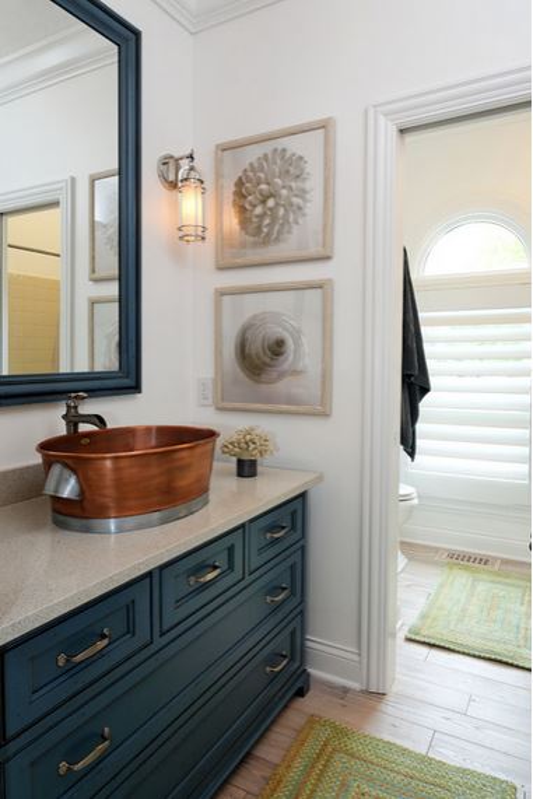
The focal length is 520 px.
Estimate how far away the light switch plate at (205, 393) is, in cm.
222.8
